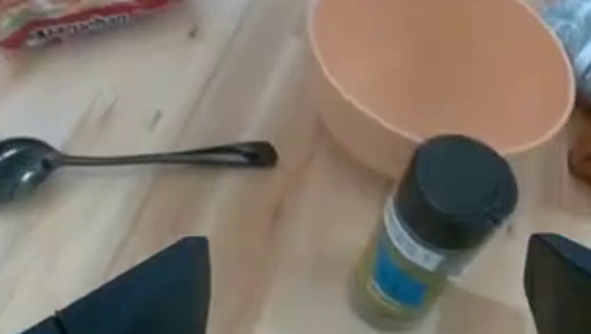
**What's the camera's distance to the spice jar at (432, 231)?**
24.2 centimeters

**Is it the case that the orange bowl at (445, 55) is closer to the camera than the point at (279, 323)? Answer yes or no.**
No

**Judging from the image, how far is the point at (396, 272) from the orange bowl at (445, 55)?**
18.6 centimeters

